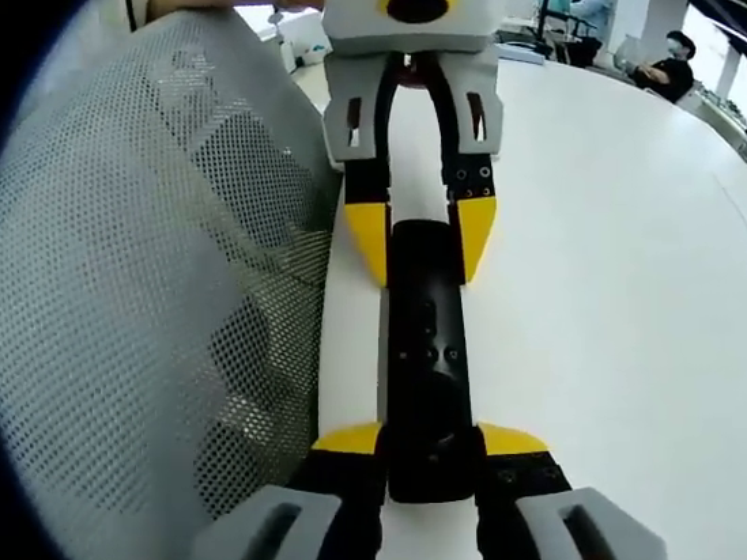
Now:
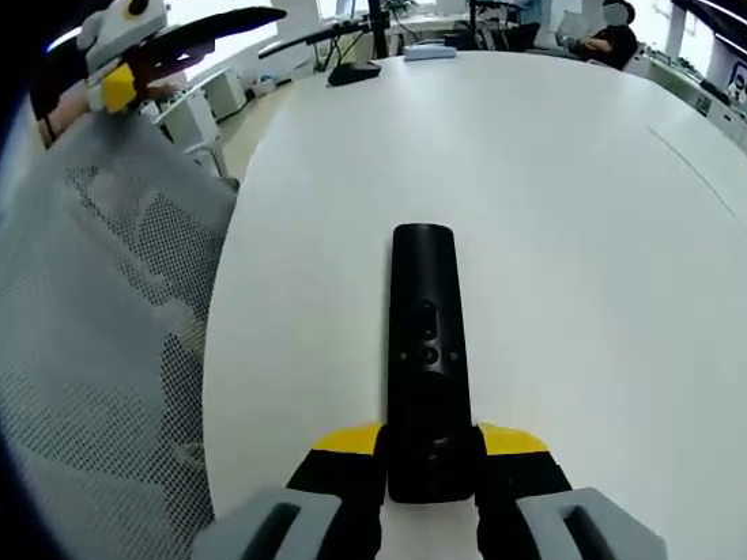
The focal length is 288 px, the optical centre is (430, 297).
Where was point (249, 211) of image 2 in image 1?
hidden
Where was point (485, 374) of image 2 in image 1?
[623, 362]
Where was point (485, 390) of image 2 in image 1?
[623, 376]
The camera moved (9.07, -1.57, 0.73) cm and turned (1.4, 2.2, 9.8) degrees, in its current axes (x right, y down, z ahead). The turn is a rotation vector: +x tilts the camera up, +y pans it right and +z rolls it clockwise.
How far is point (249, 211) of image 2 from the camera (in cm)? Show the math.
In image 1: hidden, so can't triangulate
Estimated depth: about 22.5 cm
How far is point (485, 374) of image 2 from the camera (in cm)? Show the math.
In image 1: (623, 362)
Lens distortion: too large to triangulate
Estimated depth: about 14.1 cm
